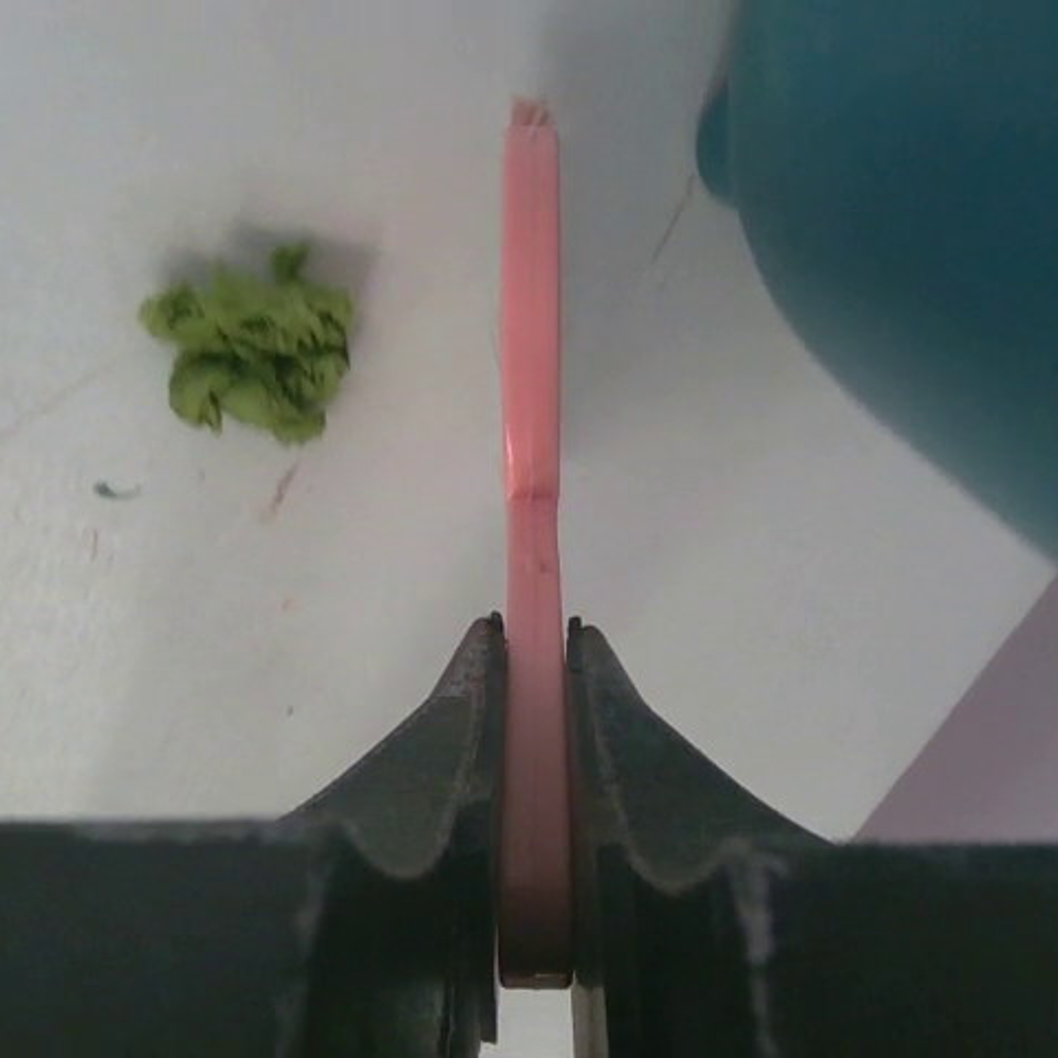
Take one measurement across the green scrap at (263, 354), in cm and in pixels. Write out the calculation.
Physical size ≈ 5.0 cm
Opposite edges: (171, 389), (351, 322)
Size in the image = √((351 − 171)² + (389 − 322)²) = 192 px
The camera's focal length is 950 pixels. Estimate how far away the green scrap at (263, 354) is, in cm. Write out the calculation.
Depth = focal length × physical size ÷ size in the image = 950 × 5.0 ÷ 192 = 24.7 cm
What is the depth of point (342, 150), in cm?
24.4
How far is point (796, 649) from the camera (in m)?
0.386
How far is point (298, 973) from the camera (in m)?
0.030
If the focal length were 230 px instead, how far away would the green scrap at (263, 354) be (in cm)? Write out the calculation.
Depth = focal length × physical size ÷ size in the image = 230 × 5.0 ÷ 192 = 6.0 cm
